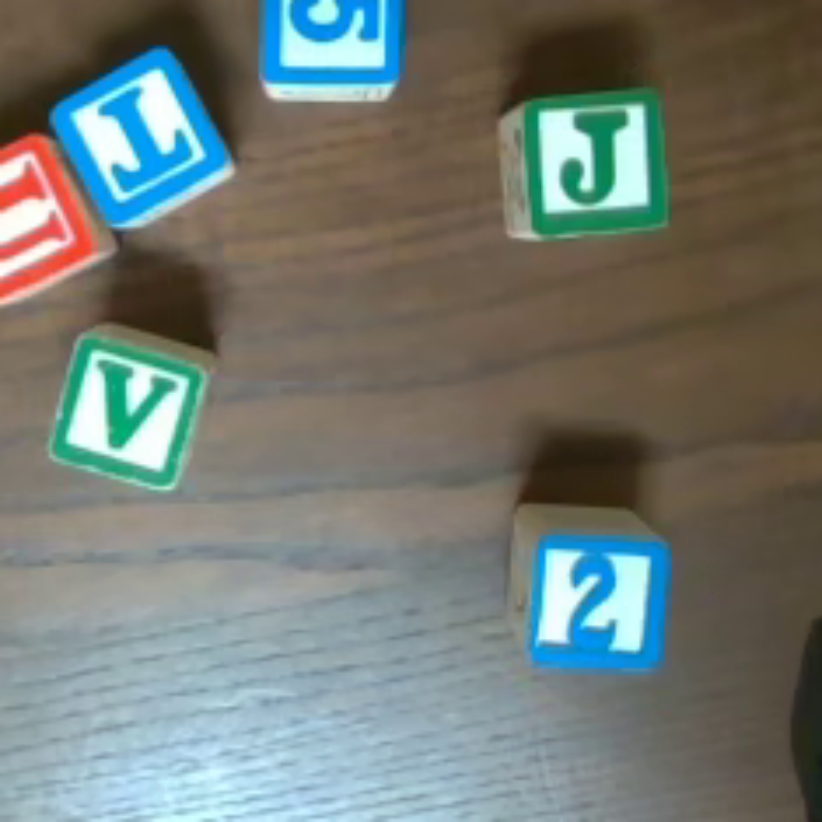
(1) Depth of the blue block at pixel (134, 131) from the viewer? Answer in mm.
Solution: 248 millimeters.
(2) What's the actual width across the blue block at pixel (134, 131)? Answer in mm.
Solution: 31 millimeters.
